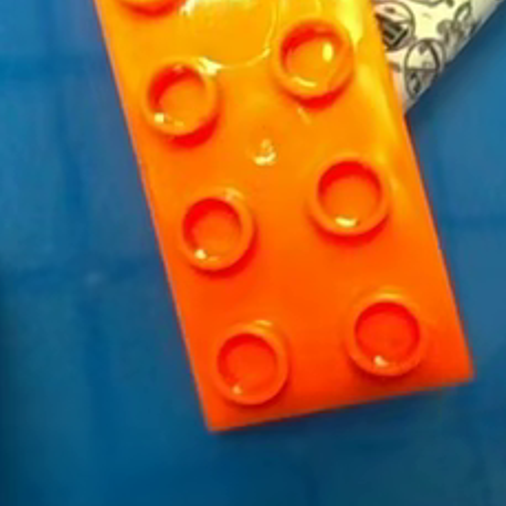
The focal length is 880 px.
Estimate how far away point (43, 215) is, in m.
0.111
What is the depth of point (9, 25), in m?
0.113
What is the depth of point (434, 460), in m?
0.120
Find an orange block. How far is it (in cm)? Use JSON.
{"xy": [275, 133], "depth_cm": 9.8}
